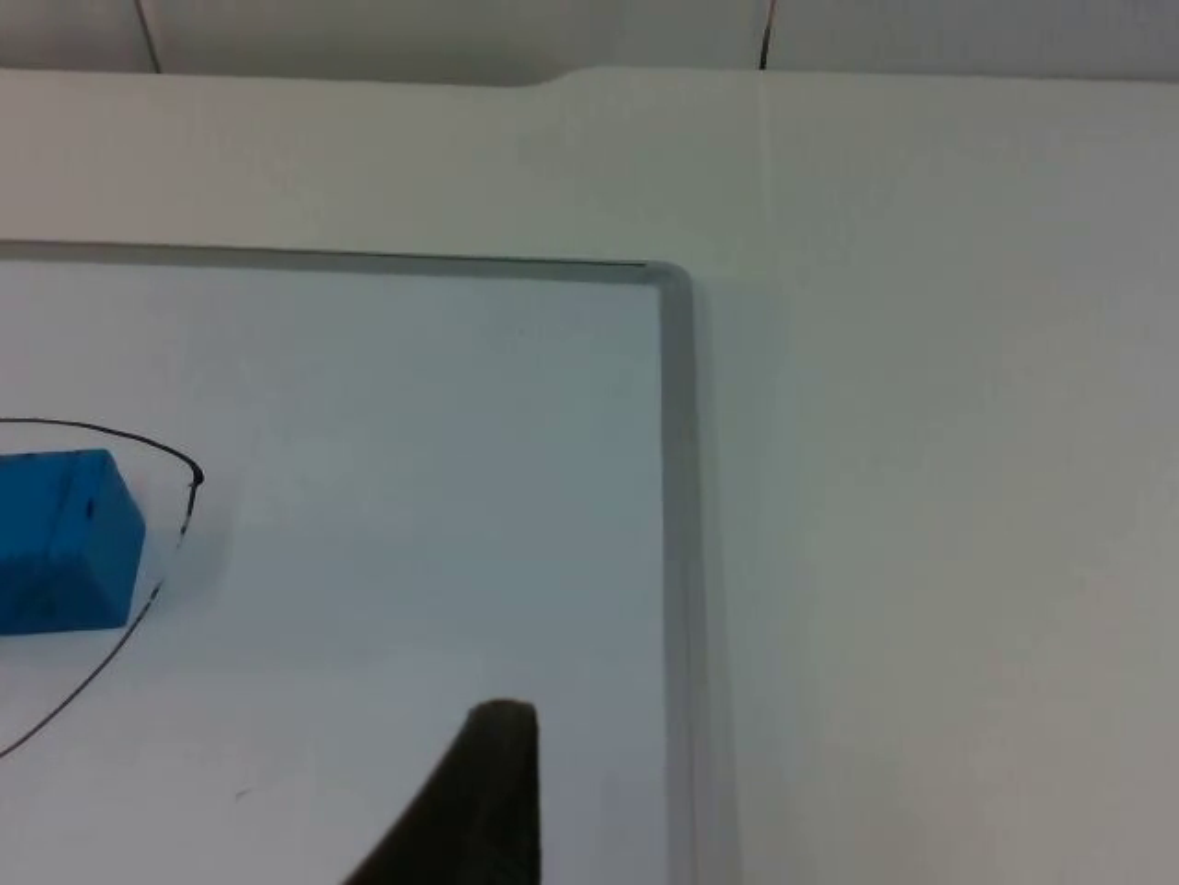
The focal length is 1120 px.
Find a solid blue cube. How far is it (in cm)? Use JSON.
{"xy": [70, 520], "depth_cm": 39.9}
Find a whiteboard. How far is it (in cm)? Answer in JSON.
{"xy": [448, 520], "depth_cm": 46.3}
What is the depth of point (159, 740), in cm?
40.1
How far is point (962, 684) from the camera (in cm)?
41.8
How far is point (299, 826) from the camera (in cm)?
38.1
